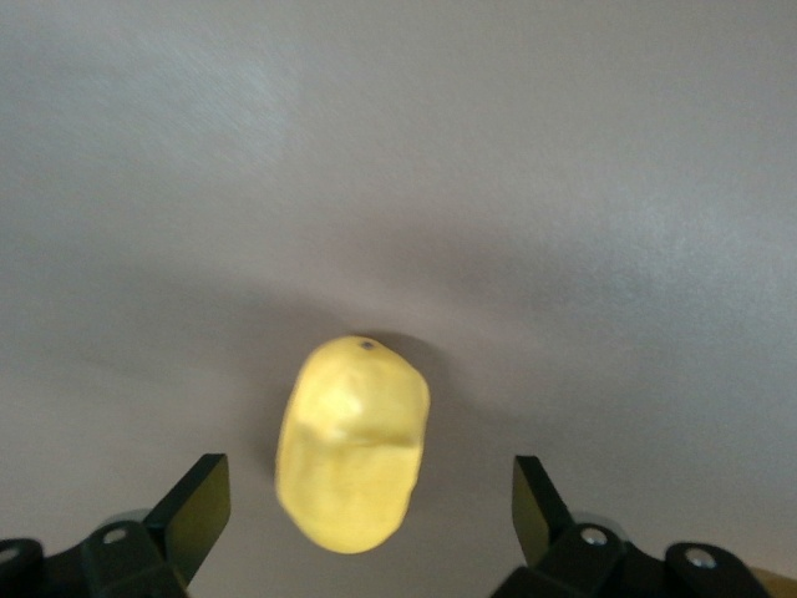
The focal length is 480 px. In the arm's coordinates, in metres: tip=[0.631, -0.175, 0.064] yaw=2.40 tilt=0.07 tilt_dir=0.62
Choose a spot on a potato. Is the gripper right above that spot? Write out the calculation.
Potato: at (355, 436)
Going straight down, the gripper lands at: (372, 486)
Offset right in the picture ≈ -0.004 m
Offset up in the picture ≈ 0.021 m
Picture right, in the arm's axes = (cos(yaw), sin(yaw)) = (cos(2.40), sin(2.40)) = (-0.737, 0.675)
Picture up, in the arm's axes = (-sin(yaw), cos(yaw)) = (-0.675, -0.737)
Move = offset right · picture right + offset up · picture up = -0.004 · (-0.737, 0.675) + 0.021 · (-0.675, -0.737) = (-0.011, -0.018) m
New position = tip + move = (0.631, -0.175) + (-0.011, -0.018) = (0.620, -0.193) m
Length of the move = √((-0.011)² + (-0.018)²) = 0.021 m
Lined up (within 0.02 m)? 0.021 ≥ 0.02, so no
